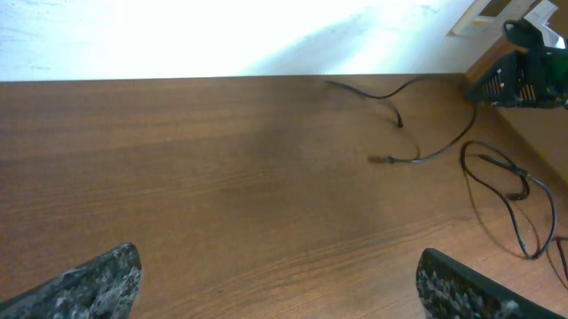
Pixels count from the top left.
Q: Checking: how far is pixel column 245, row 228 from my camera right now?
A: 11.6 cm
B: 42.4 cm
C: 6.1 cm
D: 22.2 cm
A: B
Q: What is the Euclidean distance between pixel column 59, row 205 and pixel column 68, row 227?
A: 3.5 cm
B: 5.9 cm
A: A
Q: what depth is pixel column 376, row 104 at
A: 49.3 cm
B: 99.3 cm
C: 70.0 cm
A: C
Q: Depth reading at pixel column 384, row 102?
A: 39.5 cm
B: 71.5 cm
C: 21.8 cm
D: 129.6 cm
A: B
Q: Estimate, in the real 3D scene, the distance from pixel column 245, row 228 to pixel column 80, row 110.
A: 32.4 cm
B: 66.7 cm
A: A
